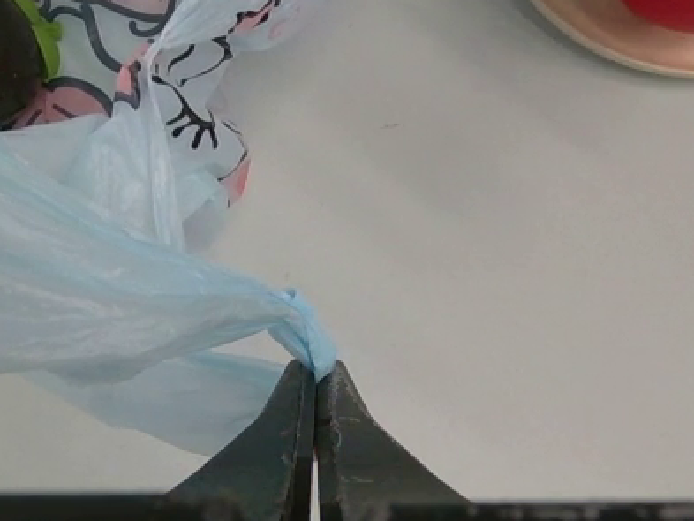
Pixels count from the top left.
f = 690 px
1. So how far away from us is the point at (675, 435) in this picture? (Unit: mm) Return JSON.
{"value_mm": 327}
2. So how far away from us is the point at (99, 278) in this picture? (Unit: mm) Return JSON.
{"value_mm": 172}
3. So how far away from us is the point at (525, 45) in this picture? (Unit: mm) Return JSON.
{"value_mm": 355}
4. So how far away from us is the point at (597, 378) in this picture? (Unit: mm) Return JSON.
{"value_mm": 330}
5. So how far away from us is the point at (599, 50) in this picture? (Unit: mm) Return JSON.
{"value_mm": 348}
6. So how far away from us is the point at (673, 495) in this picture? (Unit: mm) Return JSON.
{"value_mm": 322}
